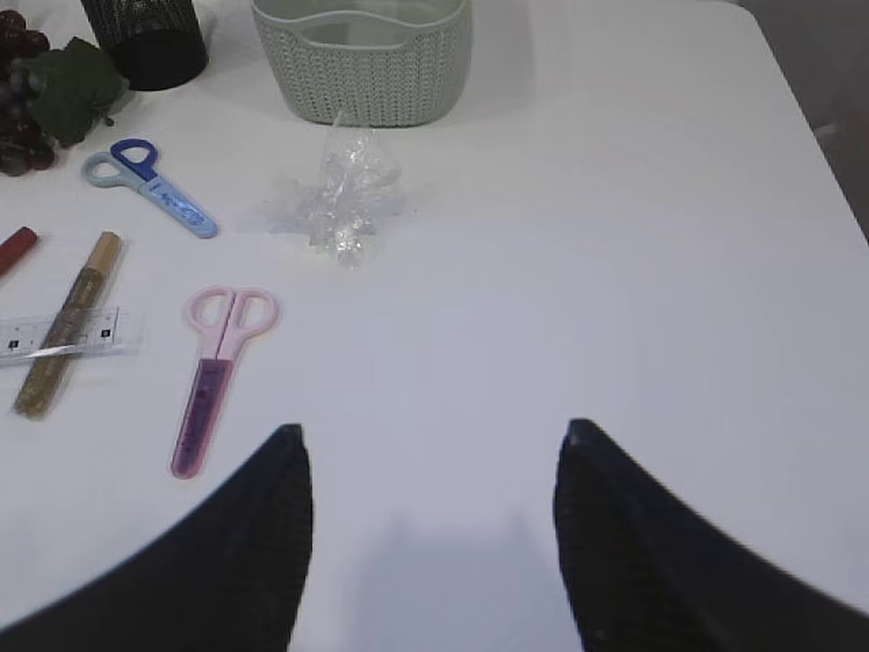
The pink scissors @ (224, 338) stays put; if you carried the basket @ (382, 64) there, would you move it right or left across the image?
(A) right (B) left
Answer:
B
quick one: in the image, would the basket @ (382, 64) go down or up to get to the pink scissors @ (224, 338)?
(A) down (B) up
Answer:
A
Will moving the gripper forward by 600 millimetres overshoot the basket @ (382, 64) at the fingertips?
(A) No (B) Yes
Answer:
B
